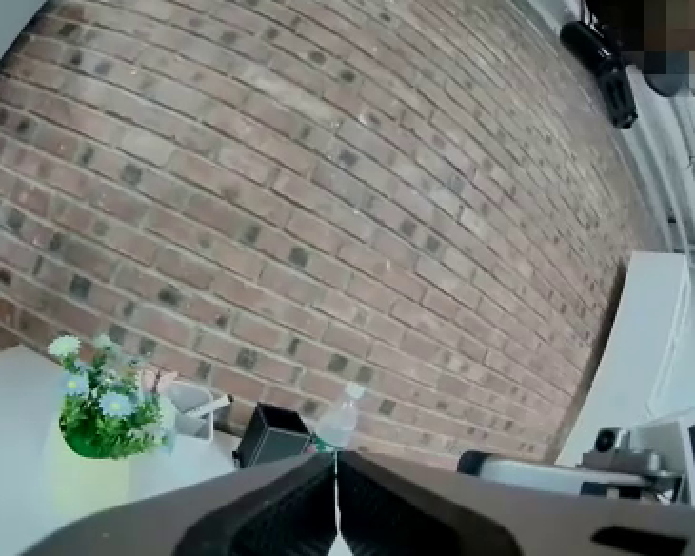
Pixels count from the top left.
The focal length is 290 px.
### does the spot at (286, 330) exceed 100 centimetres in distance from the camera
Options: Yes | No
No

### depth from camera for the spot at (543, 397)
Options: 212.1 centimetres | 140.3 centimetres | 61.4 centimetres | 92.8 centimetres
92.8 centimetres

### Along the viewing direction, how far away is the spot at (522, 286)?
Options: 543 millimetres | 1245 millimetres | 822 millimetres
822 millimetres

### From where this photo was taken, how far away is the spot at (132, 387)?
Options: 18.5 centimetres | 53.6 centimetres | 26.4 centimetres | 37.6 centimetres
26.4 centimetres

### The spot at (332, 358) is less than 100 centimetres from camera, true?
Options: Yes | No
Yes

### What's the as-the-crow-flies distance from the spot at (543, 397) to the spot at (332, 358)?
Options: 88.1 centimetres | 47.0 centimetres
88.1 centimetres

